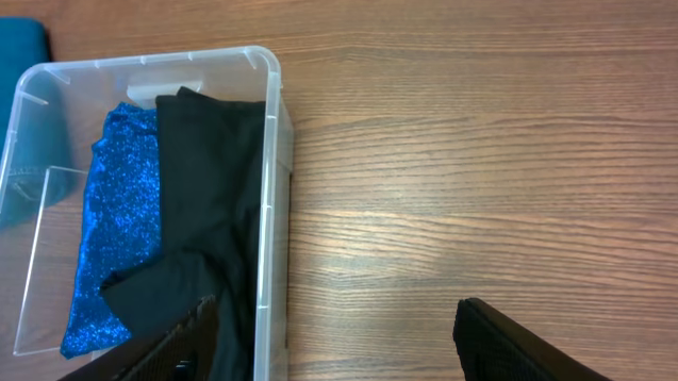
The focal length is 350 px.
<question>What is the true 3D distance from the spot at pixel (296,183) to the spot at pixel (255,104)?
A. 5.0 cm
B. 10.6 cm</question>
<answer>B</answer>
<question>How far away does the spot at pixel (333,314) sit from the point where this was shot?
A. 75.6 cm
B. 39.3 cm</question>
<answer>B</answer>
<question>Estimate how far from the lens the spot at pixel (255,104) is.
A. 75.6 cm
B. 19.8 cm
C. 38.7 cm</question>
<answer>C</answer>
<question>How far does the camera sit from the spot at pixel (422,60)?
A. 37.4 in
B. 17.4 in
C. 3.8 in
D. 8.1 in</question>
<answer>B</answer>
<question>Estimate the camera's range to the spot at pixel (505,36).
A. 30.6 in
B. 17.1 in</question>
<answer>B</answer>
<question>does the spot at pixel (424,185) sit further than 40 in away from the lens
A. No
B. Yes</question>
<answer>A</answer>
